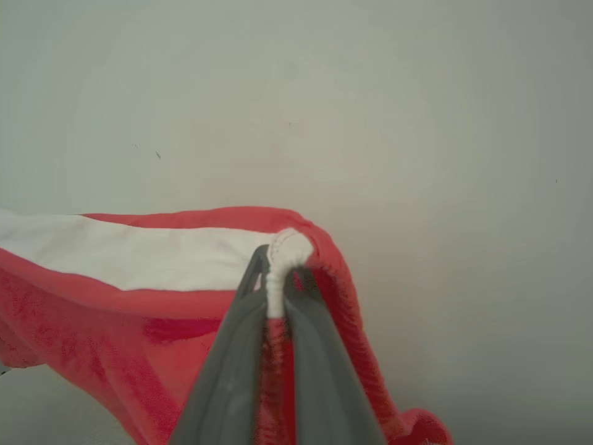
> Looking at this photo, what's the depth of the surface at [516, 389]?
30.3 cm
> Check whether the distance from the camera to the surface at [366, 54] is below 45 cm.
yes
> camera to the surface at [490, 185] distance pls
24.2 cm
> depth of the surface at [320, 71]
26.9 cm
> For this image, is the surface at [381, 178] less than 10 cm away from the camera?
no
